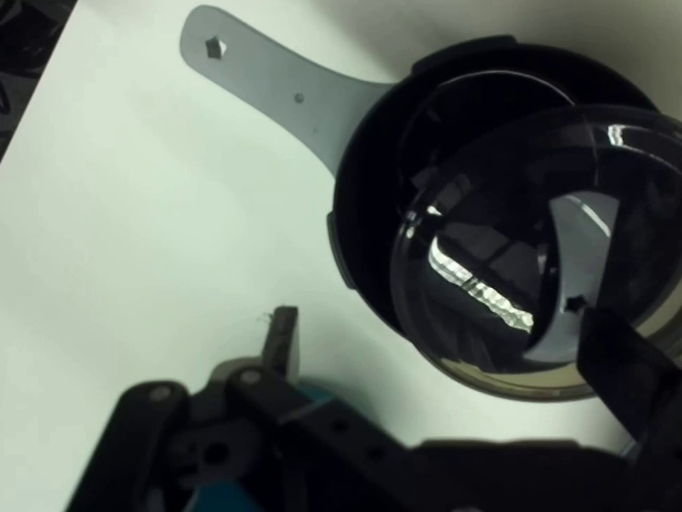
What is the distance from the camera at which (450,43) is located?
23.9 cm

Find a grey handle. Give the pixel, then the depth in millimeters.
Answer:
[582,235], 156 millimeters

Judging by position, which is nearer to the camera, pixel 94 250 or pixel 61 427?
pixel 94 250

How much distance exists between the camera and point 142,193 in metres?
0.31

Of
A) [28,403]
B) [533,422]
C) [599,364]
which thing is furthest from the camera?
[28,403]

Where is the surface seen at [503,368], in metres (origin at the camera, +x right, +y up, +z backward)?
(0.055, -0.038, -0.178)

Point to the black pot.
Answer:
[369,207]

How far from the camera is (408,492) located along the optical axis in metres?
0.07

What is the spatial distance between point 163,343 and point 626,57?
12.09 inches

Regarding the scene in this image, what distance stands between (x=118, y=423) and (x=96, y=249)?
261mm

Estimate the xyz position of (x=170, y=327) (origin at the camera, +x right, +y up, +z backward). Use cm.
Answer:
(-11.2, -4.7, -34.2)

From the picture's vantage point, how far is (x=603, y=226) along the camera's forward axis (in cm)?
15.5

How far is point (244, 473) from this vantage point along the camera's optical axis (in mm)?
116

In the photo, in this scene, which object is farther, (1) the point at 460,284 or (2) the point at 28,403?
(2) the point at 28,403

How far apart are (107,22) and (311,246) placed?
159mm

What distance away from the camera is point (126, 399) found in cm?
10.7

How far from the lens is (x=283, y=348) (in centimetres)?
13.1

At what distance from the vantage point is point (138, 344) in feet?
1.16

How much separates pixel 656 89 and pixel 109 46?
0.27m
